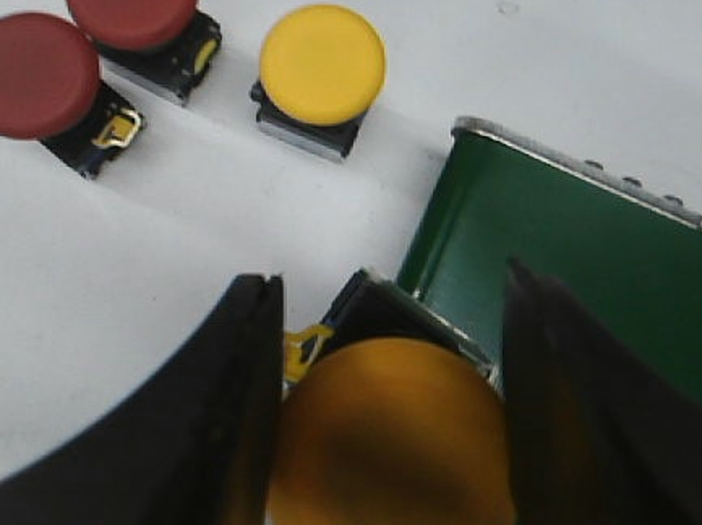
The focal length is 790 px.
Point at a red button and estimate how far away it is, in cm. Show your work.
Pixel: (29, 68)
Opposite edges: (29, 13), (29, 138)
Size in pixels = 138 - 13 = 125 px
True size ~ 3.7 cm
Depth = focal length * true size / size in pixels = 790 * 3.7 / 125 = 23.4 cm
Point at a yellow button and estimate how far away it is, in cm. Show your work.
Pixel: (321, 57)
Opposite edges: (260, 65), (385, 65)
Size in pixels = 385 - 260 = 125 px
True size ~ 3.8 cm
Depth = focal length * true size / size in pixels = 790 * 3.8 / 125 = 24.0 cm
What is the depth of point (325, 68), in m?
0.242
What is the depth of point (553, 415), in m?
0.098
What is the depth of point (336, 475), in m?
0.113
